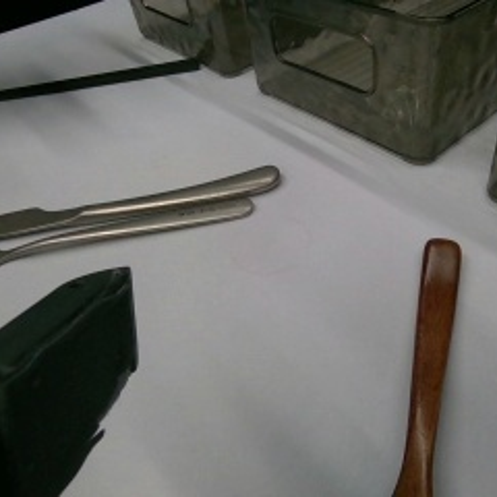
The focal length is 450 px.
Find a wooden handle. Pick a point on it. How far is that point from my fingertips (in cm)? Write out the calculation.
Where the fingertips would meet: at (339, 274), depth ≈ 11.2 cm
Wooden handle: at (433, 351), depth ≈ 16.1 cm
Forward = object depth − fingertip depth = 16.1 − 11.2 = 4.9 cm
Right of the fingertips ≈ 3.8 cm
Down from the fingertips ≈ 3.0 cm
Distance = √(forward² + right² + down²) = √(4.9² + 3.8² + 3.0²) = 6.9 cm
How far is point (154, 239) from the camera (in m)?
0.228
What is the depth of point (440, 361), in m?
0.159
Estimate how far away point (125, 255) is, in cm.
22.2
